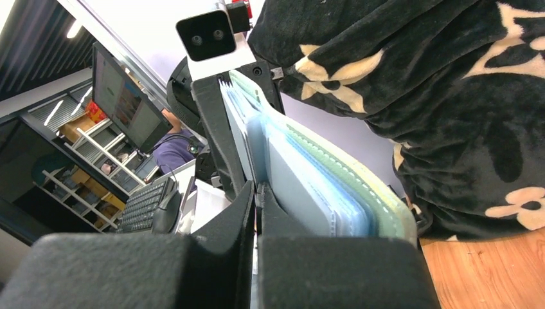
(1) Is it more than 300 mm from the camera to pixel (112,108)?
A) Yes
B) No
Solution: A
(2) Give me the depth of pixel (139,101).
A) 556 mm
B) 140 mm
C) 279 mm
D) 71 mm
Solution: A
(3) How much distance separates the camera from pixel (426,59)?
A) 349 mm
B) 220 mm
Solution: A
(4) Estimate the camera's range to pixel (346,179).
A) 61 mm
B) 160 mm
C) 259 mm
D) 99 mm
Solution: D
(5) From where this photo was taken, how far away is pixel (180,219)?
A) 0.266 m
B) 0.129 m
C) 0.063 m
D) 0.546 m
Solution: D
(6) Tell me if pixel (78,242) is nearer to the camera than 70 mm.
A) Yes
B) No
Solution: A
